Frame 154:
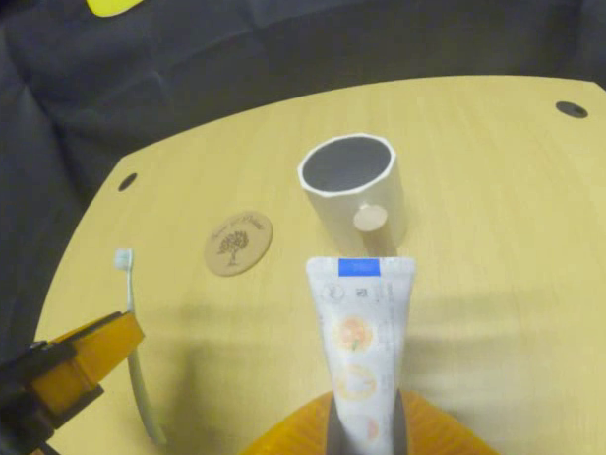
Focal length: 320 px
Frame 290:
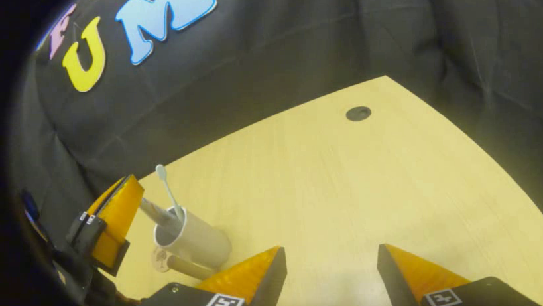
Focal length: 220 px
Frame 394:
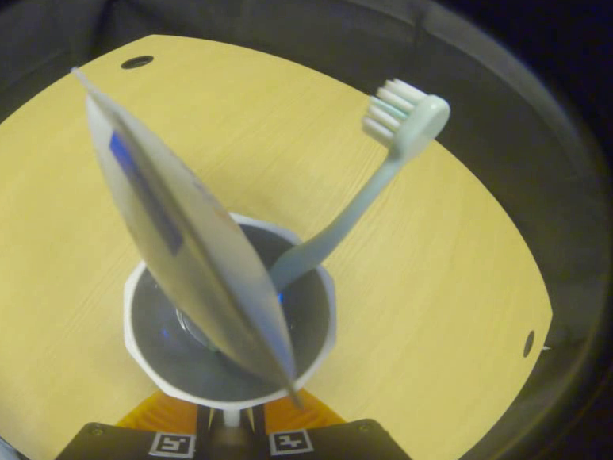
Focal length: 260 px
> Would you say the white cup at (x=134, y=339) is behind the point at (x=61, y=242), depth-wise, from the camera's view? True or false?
false
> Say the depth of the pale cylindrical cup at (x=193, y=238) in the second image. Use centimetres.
24.7
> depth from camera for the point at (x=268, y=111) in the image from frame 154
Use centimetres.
59.6
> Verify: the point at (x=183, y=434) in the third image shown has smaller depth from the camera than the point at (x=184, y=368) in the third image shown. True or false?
true
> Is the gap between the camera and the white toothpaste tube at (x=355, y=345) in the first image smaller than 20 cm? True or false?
true
